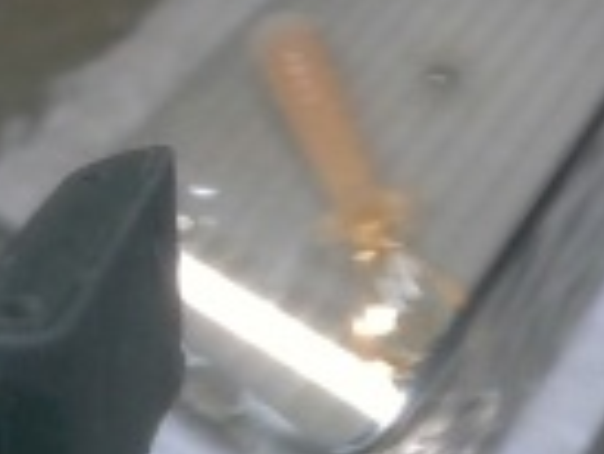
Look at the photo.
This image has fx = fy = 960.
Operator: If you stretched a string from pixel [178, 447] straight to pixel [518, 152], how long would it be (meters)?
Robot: 0.123 m
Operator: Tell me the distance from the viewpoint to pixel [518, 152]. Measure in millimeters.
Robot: 272 mm
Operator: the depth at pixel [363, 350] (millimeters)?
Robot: 249 mm
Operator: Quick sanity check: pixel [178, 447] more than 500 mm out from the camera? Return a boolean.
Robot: False
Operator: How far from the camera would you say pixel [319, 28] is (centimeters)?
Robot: 31.5 cm
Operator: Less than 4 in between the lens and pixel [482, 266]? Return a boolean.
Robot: False
